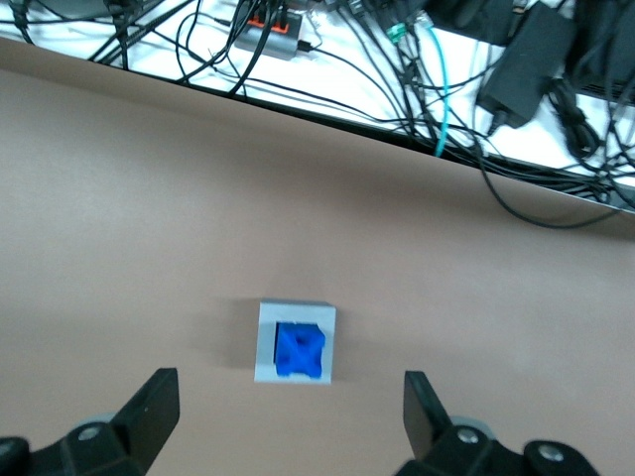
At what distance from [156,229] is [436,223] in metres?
0.399

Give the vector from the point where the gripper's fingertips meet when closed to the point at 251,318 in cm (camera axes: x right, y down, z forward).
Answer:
(-8.7, 5.7, 37.0)

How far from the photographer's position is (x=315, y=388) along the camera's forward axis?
530 millimetres

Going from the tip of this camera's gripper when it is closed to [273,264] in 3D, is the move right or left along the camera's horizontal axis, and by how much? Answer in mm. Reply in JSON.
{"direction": "left", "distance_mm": 58}

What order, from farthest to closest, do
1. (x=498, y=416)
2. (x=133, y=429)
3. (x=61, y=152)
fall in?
(x=498, y=416), (x=61, y=152), (x=133, y=429)

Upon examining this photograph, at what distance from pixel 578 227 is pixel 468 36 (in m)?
0.353

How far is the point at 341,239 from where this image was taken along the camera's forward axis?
1.807 ft

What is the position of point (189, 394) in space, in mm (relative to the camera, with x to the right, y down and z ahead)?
(-177, 207, 506)

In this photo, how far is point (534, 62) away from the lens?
574mm

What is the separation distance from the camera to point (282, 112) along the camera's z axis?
56.5 centimetres

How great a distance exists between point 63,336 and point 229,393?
227 mm

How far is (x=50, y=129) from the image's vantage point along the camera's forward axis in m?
0.505

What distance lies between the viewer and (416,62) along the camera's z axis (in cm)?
57.6

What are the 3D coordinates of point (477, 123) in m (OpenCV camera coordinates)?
(0.244, -0.181, 0.597)

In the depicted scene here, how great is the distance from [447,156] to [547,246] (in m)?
0.211

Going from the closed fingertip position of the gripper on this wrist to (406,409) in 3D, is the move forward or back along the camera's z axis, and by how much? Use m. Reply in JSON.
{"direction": "back", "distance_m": 0.022}

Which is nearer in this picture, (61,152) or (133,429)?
(133,429)

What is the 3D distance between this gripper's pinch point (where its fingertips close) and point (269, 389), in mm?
402

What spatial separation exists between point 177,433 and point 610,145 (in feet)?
2.589

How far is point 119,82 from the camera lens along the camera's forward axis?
1.707 ft

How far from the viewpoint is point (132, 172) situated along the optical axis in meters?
0.516

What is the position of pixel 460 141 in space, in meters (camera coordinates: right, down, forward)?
(0.217, -0.152, 0.596)

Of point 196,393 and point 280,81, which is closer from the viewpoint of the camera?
point 196,393

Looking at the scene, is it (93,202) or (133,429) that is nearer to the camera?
(133,429)

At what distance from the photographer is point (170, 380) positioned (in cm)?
13.1

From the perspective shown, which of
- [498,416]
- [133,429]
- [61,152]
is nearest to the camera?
[133,429]

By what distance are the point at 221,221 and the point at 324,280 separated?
0.542ft
